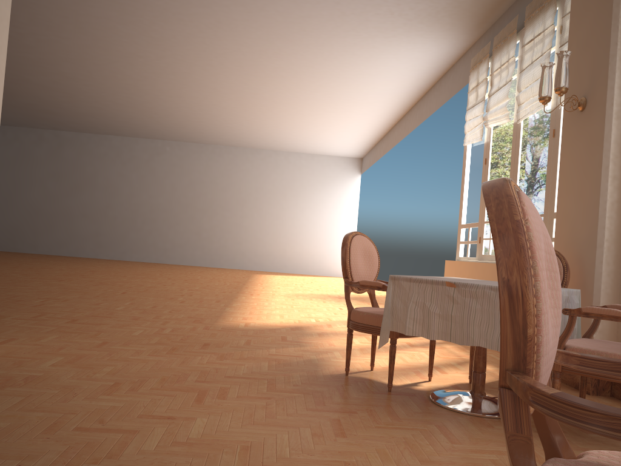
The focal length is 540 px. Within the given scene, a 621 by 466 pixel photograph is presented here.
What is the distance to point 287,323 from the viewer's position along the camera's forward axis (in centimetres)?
567

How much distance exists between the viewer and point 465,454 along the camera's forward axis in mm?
2181

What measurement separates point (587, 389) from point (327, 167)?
48.7ft

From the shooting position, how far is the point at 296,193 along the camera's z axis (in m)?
17.8

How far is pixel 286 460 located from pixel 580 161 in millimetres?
2978

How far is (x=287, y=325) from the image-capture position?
5487 mm

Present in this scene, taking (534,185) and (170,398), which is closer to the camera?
(170,398)

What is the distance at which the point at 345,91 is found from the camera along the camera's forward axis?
1074 centimetres

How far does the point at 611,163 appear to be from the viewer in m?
3.46

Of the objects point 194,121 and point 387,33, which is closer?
point 387,33

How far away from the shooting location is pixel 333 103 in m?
11.6

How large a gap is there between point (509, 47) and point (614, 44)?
2986 mm

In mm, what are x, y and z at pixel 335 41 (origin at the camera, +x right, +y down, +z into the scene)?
(376, -3027, 8226)

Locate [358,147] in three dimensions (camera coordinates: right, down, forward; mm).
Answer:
(1444, -2766, 16107)

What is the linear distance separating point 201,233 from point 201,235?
0.20 feet

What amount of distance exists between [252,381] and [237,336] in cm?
153

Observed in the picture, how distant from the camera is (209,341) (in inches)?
167

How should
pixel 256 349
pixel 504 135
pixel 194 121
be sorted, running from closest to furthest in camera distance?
1. pixel 256 349
2. pixel 504 135
3. pixel 194 121

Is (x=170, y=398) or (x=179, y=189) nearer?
(x=170, y=398)

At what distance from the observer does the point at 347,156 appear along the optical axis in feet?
58.2

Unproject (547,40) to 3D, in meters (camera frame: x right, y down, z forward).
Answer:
(2.35, -1.97, 5.33)

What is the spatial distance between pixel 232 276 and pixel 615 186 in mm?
10747

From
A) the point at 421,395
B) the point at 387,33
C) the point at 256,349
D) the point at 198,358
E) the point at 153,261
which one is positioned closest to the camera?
the point at 421,395
